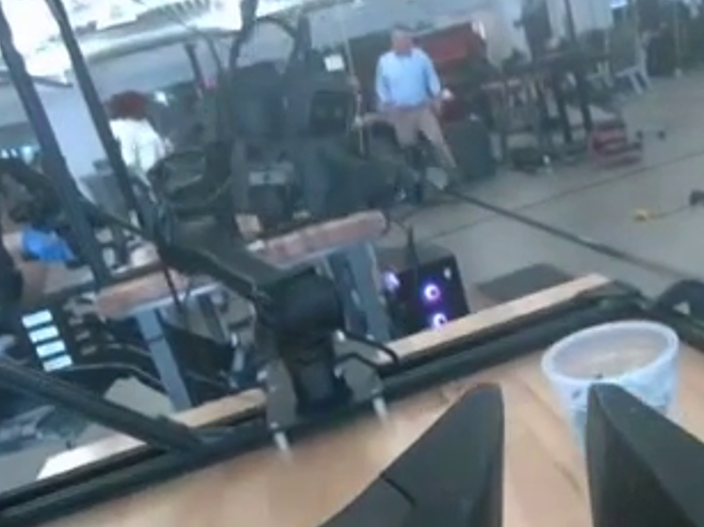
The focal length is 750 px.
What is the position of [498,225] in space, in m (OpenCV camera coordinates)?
(0.985, -0.252, 4.885)

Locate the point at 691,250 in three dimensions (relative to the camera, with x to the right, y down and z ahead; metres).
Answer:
(1.691, -0.068, 3.495)

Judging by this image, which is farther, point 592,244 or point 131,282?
point 592,244

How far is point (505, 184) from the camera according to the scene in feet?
16.96

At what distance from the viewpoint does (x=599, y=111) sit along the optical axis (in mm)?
4968

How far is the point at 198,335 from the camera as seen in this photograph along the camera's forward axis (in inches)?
90.96

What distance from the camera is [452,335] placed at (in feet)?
3.09

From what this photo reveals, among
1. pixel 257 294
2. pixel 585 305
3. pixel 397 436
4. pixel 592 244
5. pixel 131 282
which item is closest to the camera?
pixel 397 436

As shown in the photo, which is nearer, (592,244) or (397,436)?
(397,436)

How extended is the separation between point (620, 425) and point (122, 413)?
75.8cm

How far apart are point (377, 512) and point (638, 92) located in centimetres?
534.0

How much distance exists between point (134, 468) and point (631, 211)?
4.05 m

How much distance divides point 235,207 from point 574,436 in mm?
338

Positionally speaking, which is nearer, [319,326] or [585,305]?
[319,326]

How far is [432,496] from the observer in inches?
2.73

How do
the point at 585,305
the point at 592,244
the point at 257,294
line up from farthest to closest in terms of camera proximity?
the point at 592,244 → the point at 585,305 → the point at 257,294

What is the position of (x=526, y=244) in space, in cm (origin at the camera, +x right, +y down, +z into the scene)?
(105.8, -11.9, 440.0)

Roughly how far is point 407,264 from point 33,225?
1.34 meters

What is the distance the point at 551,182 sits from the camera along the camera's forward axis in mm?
4964

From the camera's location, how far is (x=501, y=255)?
4.31 m

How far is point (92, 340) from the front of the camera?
2.18m

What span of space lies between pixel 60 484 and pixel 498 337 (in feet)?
1.64

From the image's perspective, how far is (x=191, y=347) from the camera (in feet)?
7.42
